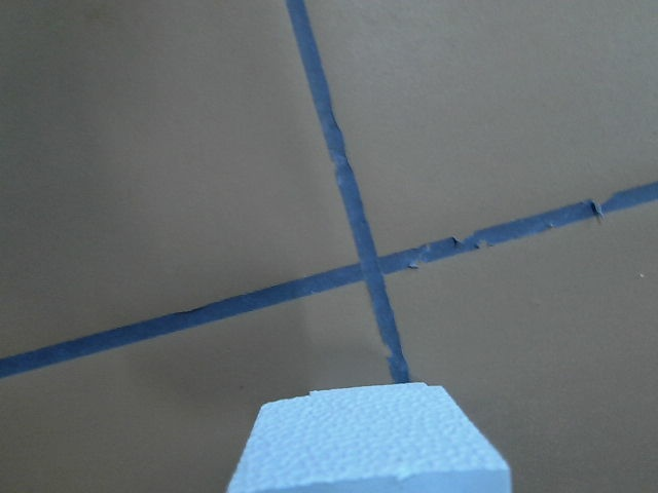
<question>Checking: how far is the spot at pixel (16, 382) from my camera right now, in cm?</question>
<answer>24.6 cm</answer>
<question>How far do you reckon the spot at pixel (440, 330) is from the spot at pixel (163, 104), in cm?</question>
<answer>19.1 cm</answer>
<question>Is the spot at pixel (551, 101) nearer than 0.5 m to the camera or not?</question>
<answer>Yes</answer>
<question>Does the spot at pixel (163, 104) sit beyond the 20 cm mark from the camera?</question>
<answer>Yes</answer>
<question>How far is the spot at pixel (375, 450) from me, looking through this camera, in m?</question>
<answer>0.150 m</answer>
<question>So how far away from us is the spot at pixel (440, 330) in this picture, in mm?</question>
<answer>252 mm</answer>
